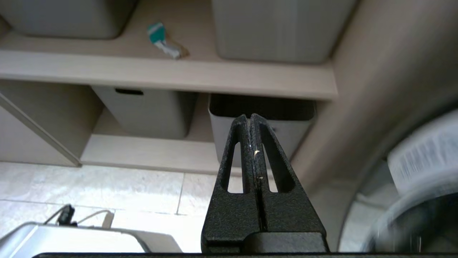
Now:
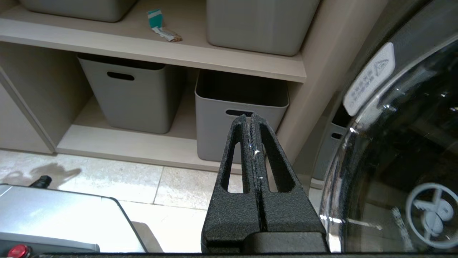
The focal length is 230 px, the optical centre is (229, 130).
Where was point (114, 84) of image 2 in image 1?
[124, 99]
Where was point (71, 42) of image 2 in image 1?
[69, 74]
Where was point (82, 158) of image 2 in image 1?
[105, 168]
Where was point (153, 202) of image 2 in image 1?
[176, 213]
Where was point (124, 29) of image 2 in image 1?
[124, 46]
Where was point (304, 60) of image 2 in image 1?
[335, 69]
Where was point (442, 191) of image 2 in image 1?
out of view
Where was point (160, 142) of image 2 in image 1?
[179, 147]
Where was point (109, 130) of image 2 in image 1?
[127, 138]
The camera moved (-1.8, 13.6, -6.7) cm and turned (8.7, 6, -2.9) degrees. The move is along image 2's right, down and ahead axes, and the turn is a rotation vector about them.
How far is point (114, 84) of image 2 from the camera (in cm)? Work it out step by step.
Match in image 1: (124, 99)
Lens distortion: small
Without the rotation = (124, 99) rotated by (-8.7, -6, 2.9) degrees = (96, 127)
Parallax in y = 127 - 84 = 43 px
Pixels from centre = 127 - 130 = -3 px
Depth = (focal length * move down - pixels from centre * move ahead) / parallax = (230 * 13.6 - (-3) * (-6.7)) / 43 = (3128 - 20.1) / 43 = 3107.9 / 43 = 72.3 cm
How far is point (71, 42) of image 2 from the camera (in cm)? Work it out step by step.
Match in image 1: (69, 74)
Lens distortion: small
Without the rotation = (69, 74) rotated by (-8.7, -6, 2.9) degrees = (38, 98)
Parallax in y = 98 - 42 = 56 px
Pixels from centre = 98 - 130 = -32 px
Depth = (focal length * move down - pixels from centre * move ahead) / parallax = (230 * 13.6 - (-32) * (-6.7)) / 56 = (3128 - 214.4) / 56 = 2913.6 / 56 = 52.0 cm
